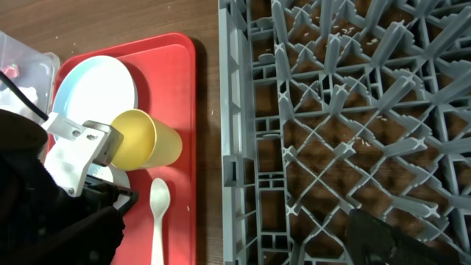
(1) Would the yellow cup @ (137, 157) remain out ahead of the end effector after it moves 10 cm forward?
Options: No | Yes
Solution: Yes
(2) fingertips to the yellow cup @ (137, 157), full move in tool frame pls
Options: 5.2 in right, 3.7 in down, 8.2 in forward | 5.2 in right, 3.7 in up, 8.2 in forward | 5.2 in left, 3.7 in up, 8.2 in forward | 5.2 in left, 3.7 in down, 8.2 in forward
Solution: 5.2 in left, 3.7 in down, 8.2 in forward
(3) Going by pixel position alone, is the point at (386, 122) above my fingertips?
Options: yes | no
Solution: yes
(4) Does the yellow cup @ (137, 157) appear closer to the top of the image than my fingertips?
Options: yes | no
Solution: yes
